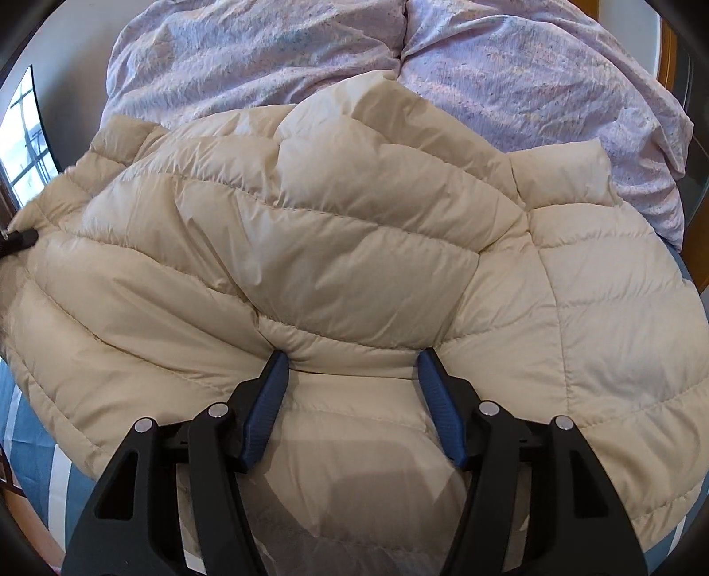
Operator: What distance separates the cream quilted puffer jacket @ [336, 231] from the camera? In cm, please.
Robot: 9.9 centimeters
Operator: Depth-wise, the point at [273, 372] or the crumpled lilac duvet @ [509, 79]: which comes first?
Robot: the point at [273, 372]
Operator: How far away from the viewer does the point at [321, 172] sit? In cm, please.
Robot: 9.6 centimeters
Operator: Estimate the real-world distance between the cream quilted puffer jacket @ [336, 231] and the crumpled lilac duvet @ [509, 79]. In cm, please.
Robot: 31.8 centimeters
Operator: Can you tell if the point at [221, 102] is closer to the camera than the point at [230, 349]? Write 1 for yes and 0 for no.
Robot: 0
